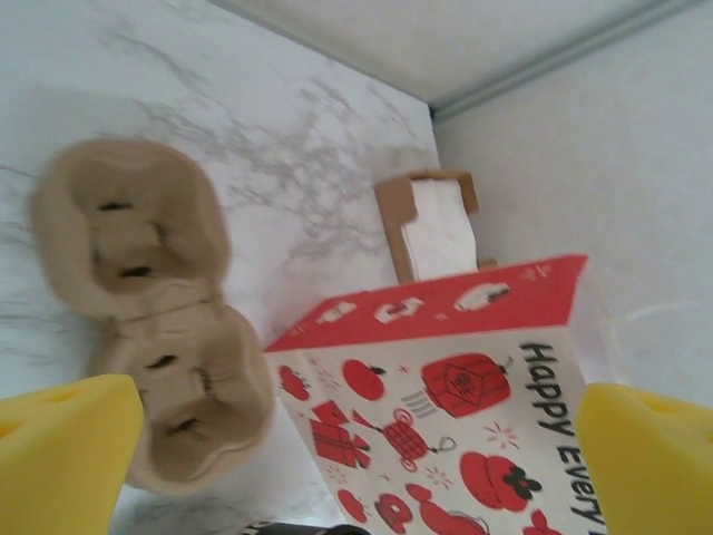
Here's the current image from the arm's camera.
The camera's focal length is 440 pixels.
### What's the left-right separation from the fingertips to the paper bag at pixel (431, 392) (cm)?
4.8 centimetres right.

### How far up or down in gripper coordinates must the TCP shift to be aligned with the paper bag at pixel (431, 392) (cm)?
14.8 centimetres down.

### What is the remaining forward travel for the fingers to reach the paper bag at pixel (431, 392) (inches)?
5.8 inches.

